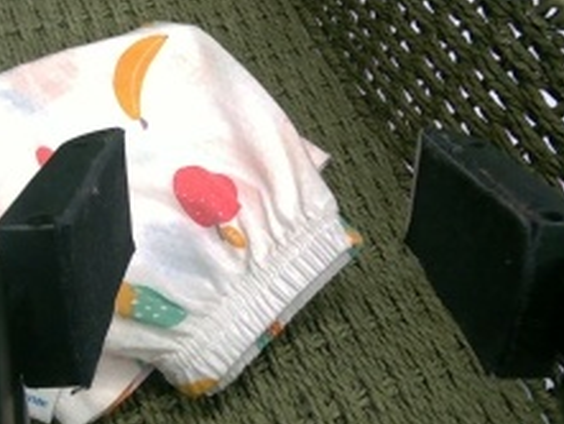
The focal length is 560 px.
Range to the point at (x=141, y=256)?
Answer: 20.3 centimeters
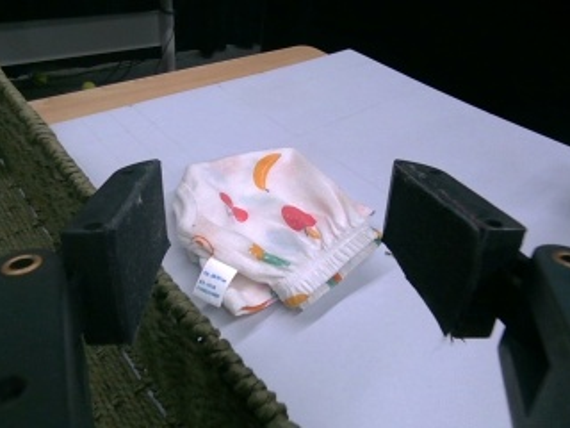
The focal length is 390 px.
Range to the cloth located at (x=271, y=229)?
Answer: 29.2 centimeters
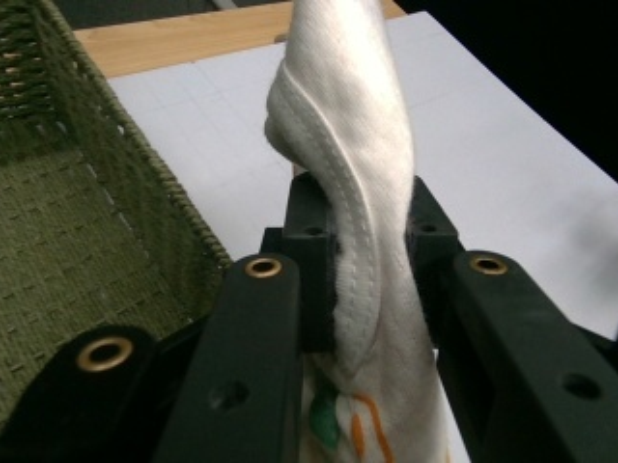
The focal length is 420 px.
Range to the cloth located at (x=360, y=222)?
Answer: 9.0 centimeters
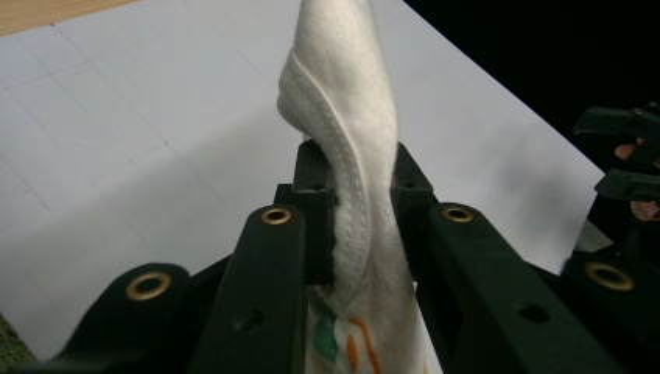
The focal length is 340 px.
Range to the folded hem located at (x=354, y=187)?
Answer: 9.0 centimeters
